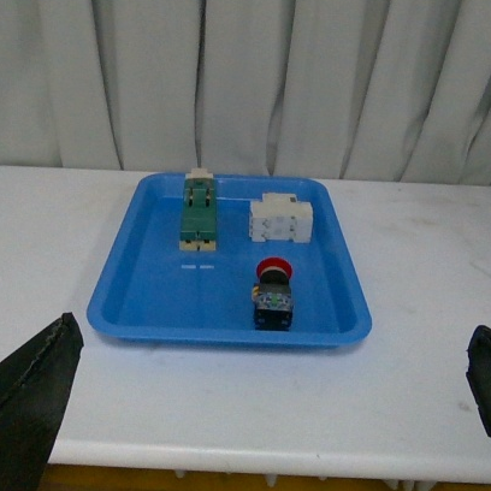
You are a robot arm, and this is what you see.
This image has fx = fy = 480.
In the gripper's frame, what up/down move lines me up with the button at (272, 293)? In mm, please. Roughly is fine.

down: 230 millimetres

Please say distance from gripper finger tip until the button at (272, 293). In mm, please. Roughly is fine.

around 378 millimetres

